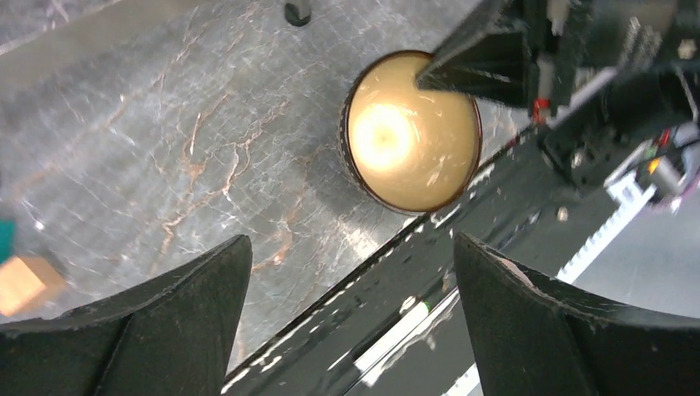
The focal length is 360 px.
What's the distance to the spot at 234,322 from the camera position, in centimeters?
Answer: Somewhere near 12.5 cm.
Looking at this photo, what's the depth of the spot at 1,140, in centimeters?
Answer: That's 24.4 cm.
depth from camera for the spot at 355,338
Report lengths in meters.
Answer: 0.270 m from the camera.
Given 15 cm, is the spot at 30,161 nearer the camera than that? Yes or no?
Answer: No
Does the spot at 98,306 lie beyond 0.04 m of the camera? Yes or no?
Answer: Yes
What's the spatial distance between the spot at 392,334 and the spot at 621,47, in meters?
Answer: Just about 0.230 m.
